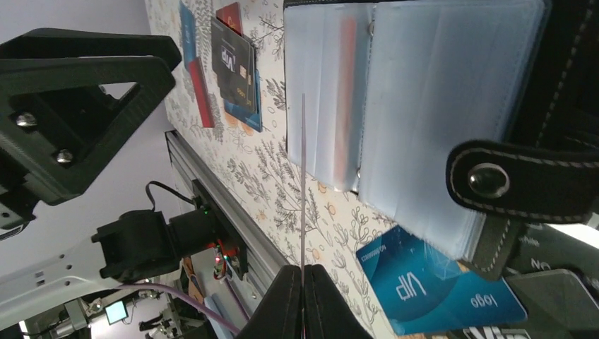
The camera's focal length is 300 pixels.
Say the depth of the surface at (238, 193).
about 37.1 centimetres
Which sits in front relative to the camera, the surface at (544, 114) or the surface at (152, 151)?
the surface at (544, 114)
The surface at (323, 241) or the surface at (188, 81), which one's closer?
the surface at (323, 241)
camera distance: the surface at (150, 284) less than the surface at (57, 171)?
no
